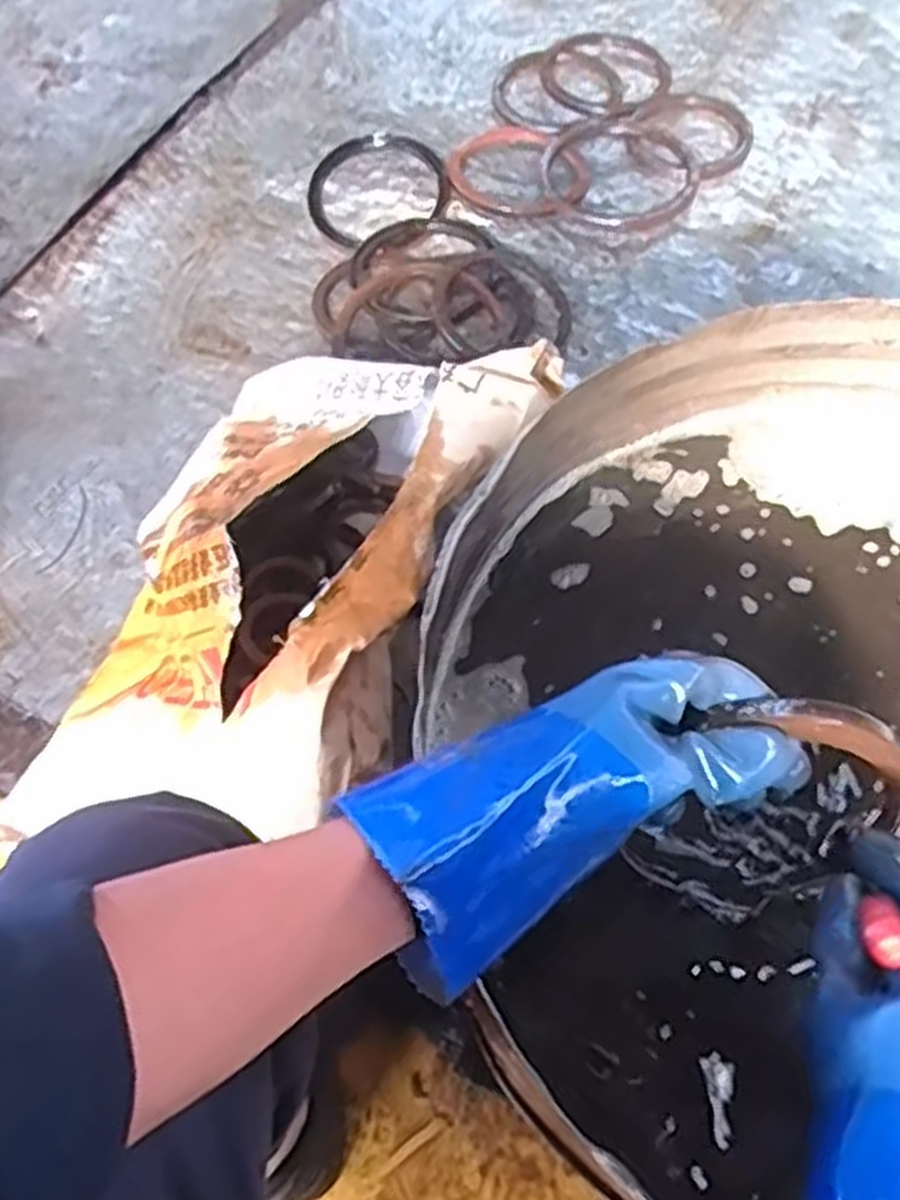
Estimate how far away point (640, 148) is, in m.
1.13
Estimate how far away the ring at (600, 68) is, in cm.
122.4
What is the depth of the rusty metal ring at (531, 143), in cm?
114.4
